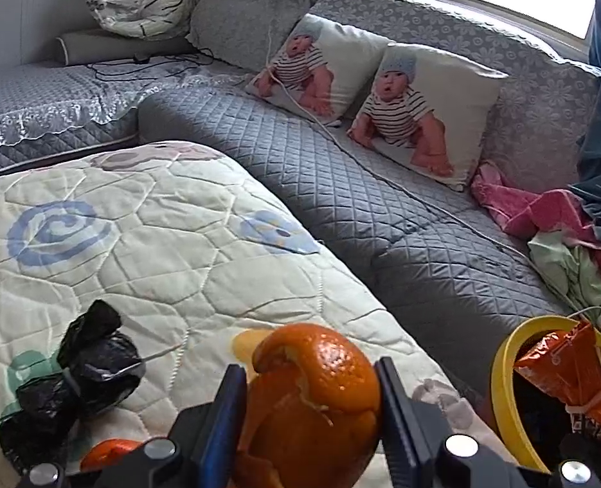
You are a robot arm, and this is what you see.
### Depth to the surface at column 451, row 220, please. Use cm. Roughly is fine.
It's roughly 82 cm from the lens.

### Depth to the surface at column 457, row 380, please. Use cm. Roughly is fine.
It's roughly 59 cm from the lens.

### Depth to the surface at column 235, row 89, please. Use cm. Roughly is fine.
It's roughly 134 cm from the lens.

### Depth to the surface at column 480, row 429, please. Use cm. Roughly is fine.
It's roughly 25 cm from the lens.

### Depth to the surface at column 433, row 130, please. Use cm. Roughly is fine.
It's roughly 99 cm from the lens.

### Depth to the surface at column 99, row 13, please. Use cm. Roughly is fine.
It's roughly 150 cm from the lens.

